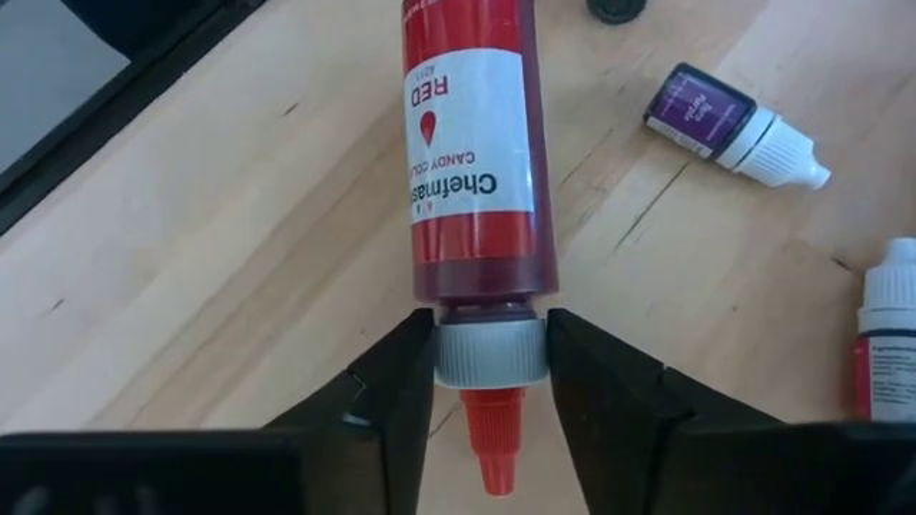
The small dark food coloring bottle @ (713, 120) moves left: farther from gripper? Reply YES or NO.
NO.
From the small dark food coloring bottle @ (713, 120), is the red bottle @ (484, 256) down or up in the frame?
down
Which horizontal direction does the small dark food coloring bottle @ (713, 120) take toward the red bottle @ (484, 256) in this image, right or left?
left
